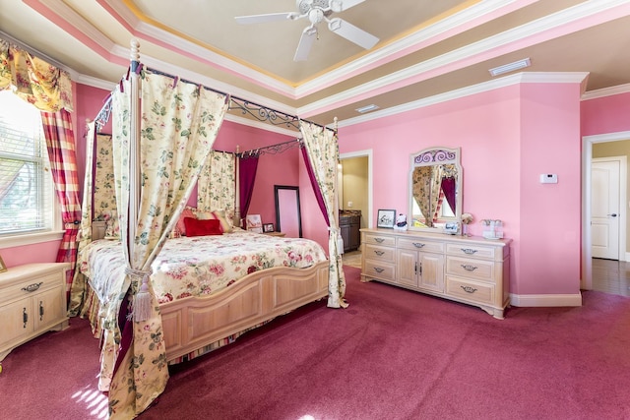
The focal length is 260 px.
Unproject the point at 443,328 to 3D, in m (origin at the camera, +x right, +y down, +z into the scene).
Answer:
(1.34, 1.24, 2.71)

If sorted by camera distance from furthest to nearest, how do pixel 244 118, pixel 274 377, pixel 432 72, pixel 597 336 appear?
pixel 244 118, pixel 432 72, pixel 597 336, pixel 274 377

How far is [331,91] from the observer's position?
13.6ft

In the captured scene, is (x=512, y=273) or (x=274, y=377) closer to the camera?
(x=274, y=377)

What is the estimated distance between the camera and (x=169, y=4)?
100 inches

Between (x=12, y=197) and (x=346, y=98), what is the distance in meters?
4.28

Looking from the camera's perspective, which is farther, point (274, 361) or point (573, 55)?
point (573, 55)

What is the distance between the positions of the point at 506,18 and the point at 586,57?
1.17 m

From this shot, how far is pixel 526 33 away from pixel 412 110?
1.65 metres

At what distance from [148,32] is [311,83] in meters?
2.21

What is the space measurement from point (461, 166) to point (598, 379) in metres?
2.59

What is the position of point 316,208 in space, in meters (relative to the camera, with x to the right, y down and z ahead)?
(0.03, -0.04, 5.61)

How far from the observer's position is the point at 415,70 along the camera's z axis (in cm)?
337

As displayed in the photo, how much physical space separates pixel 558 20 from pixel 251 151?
412 cm

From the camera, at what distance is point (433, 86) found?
3.51 metres

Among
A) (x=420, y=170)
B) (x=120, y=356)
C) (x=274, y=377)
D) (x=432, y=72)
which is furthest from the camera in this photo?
(x=420, y=170)

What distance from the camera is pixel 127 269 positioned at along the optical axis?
1641mm

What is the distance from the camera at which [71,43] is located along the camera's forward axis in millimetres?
2562

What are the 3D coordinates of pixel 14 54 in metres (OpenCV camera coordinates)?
(-2.79, -1.44, 2.40)

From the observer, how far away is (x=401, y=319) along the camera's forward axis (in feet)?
9.55

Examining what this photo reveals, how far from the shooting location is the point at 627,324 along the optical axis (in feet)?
8.95

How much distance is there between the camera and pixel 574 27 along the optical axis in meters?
2.35
